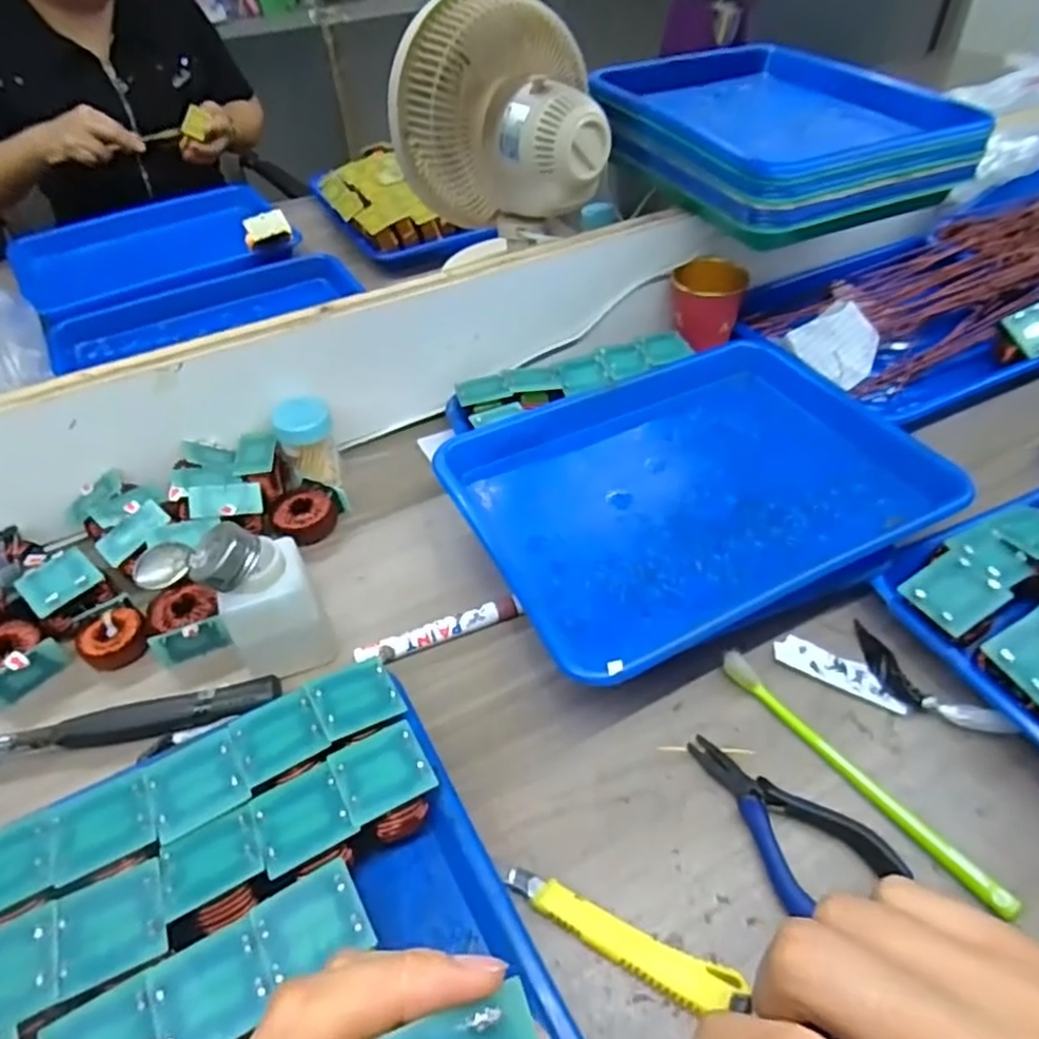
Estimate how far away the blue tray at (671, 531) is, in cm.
53.3
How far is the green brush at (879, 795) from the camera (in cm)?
40.3
